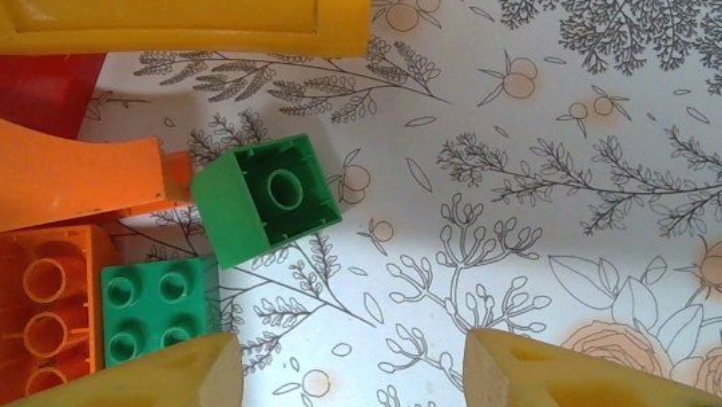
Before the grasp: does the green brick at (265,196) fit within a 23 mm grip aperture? no
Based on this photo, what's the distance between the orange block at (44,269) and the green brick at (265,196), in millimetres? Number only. 73
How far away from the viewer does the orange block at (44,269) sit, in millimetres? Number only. 160
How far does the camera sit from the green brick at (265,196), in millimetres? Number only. 157
